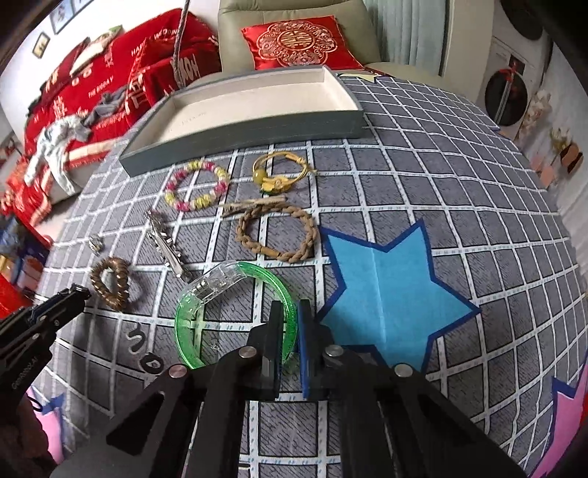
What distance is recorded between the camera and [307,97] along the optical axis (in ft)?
0.921

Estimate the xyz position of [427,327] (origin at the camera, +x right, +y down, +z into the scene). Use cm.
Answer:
(9.0, 4.9, 11.9)

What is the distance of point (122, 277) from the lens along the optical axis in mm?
139

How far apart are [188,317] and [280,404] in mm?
79

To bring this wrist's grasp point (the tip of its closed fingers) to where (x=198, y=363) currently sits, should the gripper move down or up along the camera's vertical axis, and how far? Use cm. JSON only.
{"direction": "down", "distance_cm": 3.2}

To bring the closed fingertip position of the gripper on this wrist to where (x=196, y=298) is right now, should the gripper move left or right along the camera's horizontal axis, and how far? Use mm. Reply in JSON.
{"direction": "left", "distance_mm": 60}

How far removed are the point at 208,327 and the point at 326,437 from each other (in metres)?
0.100

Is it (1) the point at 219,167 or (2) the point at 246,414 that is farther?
(1) the point at 219,167

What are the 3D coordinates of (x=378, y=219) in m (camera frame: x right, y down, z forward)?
(0.070, -0.024, 0.163)

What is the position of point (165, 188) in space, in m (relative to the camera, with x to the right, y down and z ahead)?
(-0.130, -0.066, 0.209)

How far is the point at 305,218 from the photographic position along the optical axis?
16.1 cm

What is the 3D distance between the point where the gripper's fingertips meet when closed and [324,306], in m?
0.022

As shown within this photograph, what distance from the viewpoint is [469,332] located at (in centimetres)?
11.1

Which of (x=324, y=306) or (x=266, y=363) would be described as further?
(x=324, y=306)

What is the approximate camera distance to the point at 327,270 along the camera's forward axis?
14.7cm

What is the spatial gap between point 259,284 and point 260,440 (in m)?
0.101

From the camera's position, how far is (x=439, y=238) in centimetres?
14.9

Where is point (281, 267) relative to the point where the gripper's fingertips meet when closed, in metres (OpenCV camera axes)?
(-0.005, -0.026, 0.022)

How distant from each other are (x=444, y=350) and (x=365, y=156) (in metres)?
0.183

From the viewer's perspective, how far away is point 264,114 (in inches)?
10.19

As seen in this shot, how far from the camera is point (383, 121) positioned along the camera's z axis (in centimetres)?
23.8

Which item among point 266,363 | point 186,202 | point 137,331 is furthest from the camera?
point 186,202

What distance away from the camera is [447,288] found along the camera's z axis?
12.9cm

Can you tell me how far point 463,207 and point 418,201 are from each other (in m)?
0.053

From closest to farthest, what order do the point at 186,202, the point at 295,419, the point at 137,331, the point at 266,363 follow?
the point at 266,363, the point at 295,419, the point at 137,331, the point at 186,202

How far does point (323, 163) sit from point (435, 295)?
0.492 feet
